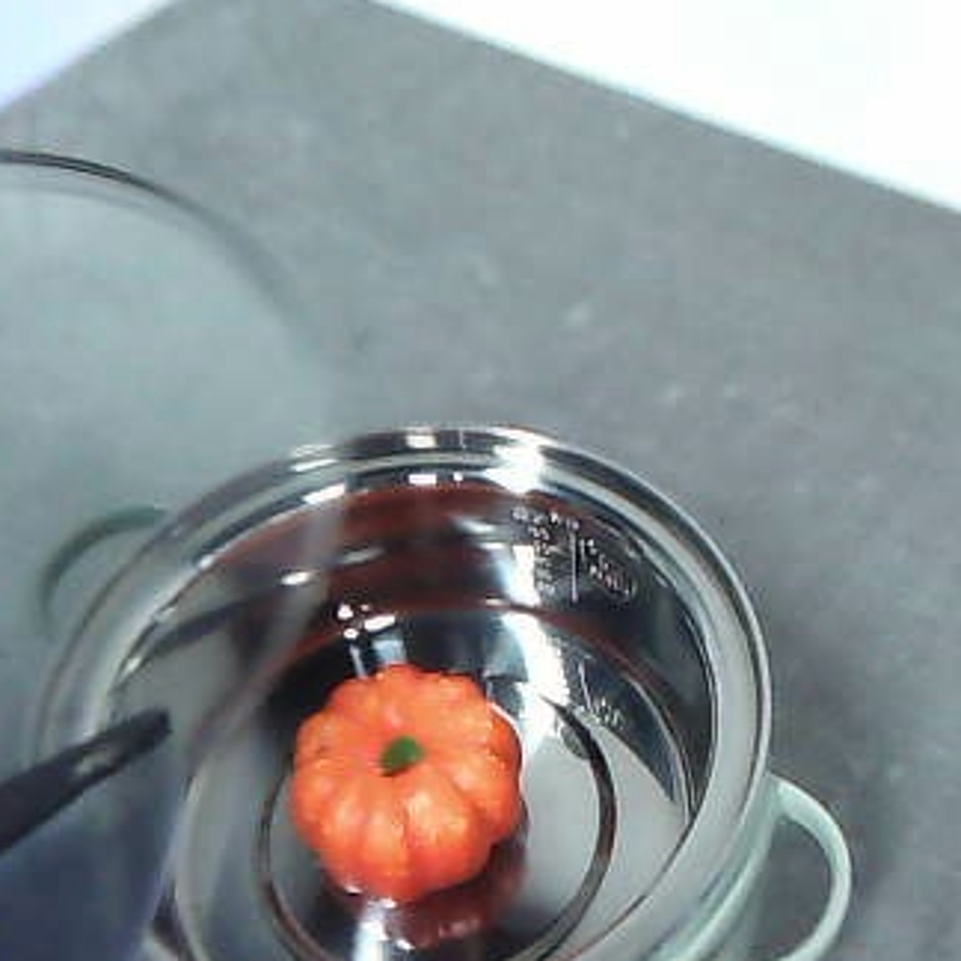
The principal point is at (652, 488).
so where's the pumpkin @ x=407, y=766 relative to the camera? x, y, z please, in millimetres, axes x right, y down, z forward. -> (-81, 93, 444)
